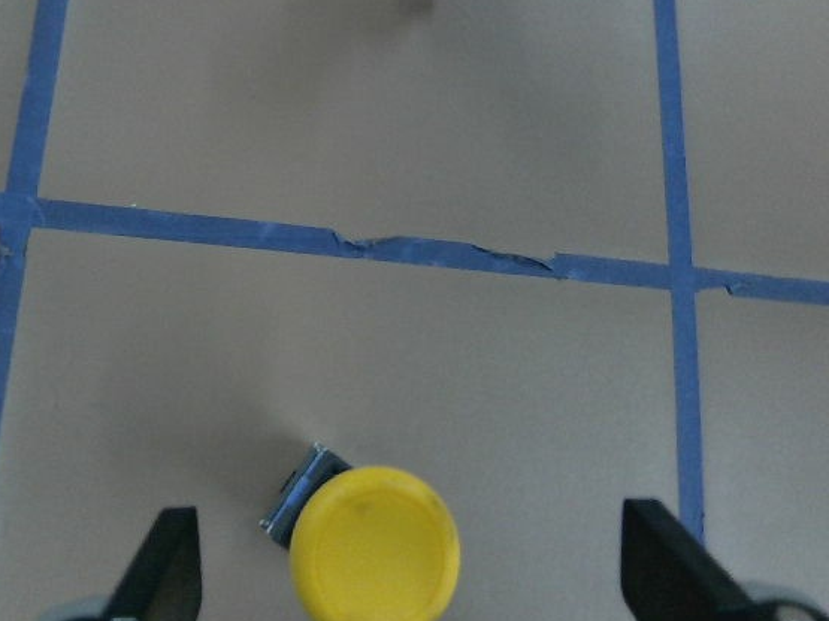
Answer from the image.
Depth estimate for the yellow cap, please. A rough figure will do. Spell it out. six inches
